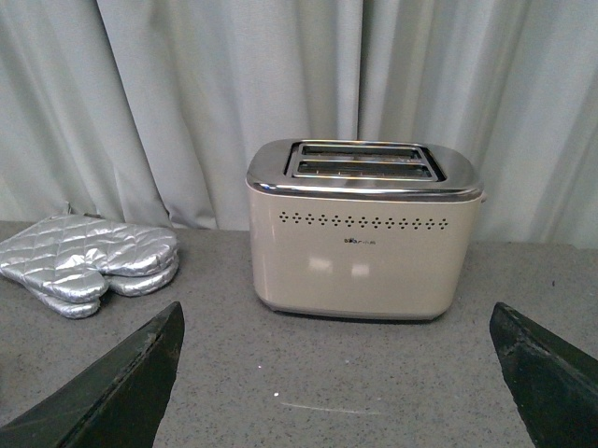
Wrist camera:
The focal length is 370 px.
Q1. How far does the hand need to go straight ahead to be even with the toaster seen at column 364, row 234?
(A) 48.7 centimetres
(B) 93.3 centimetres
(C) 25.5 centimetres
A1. C

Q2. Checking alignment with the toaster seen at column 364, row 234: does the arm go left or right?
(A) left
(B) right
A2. B

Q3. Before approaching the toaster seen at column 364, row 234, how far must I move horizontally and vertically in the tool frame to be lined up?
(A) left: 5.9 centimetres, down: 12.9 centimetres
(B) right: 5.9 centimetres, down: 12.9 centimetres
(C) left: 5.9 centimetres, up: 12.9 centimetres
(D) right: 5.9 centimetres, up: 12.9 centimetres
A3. B

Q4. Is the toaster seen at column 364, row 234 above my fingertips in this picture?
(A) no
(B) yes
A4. B

